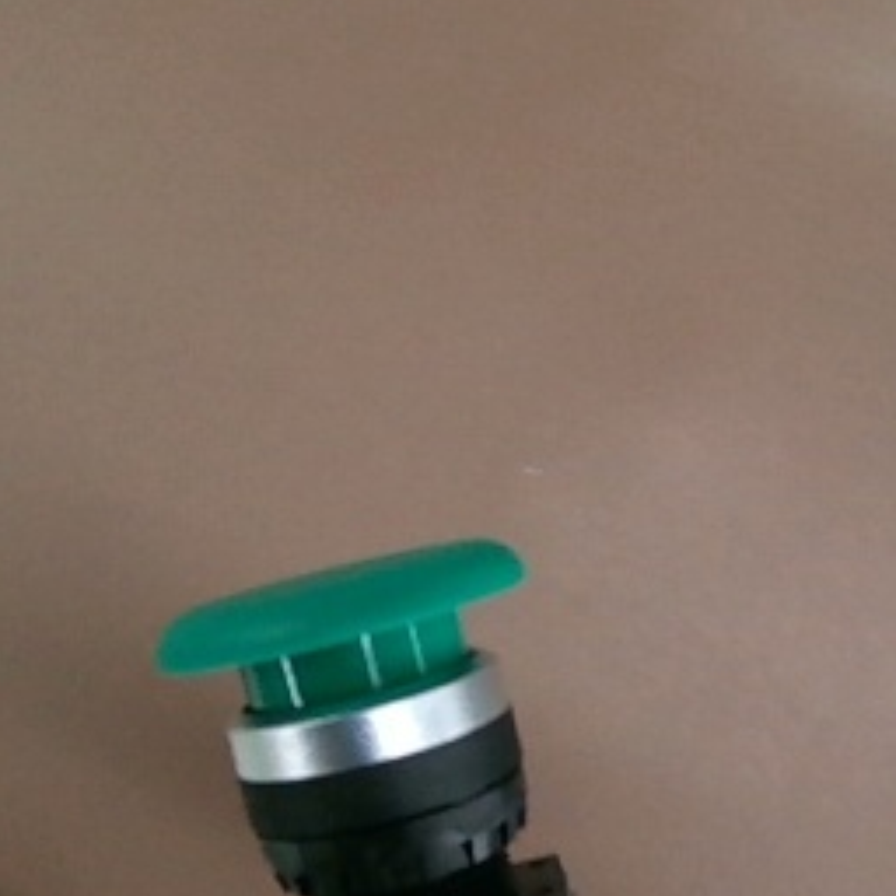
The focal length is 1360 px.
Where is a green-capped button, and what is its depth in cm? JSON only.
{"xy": [341, 635], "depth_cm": 13.7}
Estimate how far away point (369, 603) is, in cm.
13.9
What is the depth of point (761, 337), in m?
0.418
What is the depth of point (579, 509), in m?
0.416
